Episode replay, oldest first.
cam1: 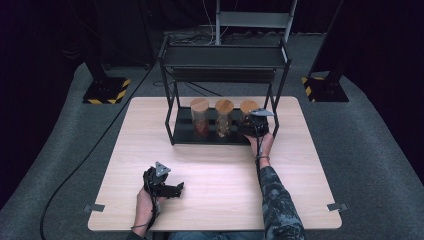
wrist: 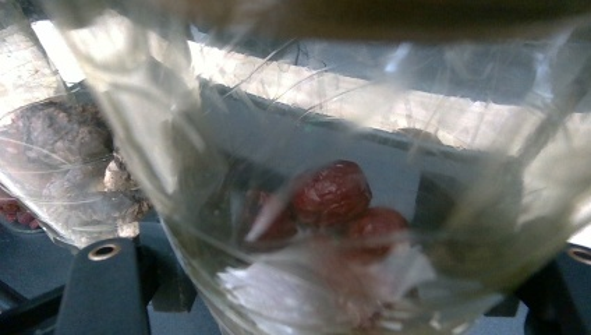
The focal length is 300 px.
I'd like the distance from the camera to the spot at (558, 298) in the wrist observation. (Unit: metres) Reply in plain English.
Somewhere near 0.054 m.

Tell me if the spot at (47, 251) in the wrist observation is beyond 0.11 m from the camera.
Yes.

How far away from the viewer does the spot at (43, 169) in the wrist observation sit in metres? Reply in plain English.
0.095 m from the camera.

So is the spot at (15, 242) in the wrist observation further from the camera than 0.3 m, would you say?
No.

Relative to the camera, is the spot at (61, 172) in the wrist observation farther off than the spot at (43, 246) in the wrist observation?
No.

